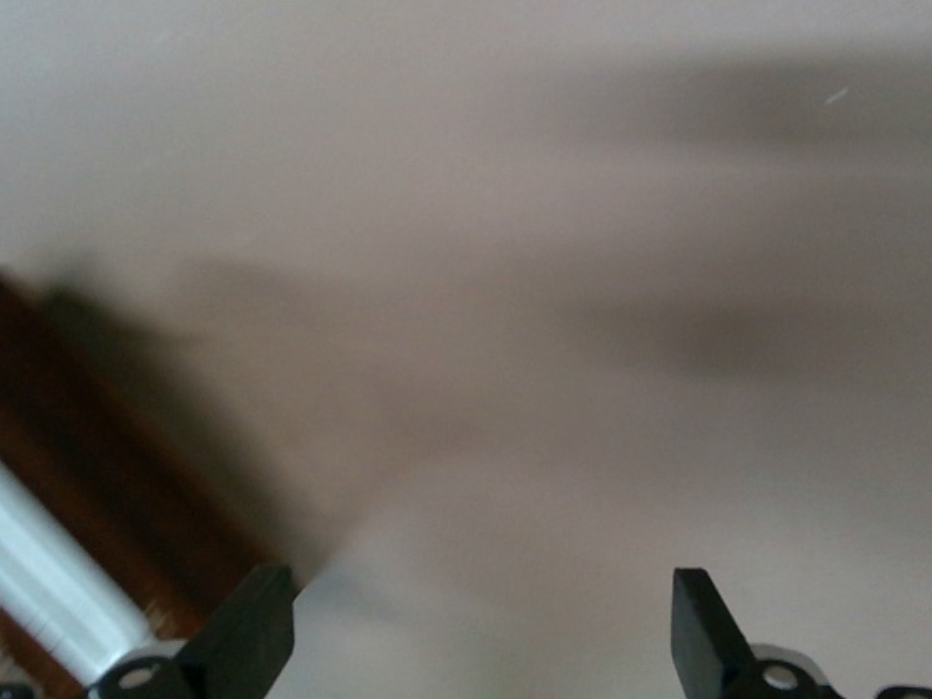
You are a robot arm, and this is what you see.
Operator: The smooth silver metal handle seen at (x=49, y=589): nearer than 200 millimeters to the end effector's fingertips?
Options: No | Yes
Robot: No
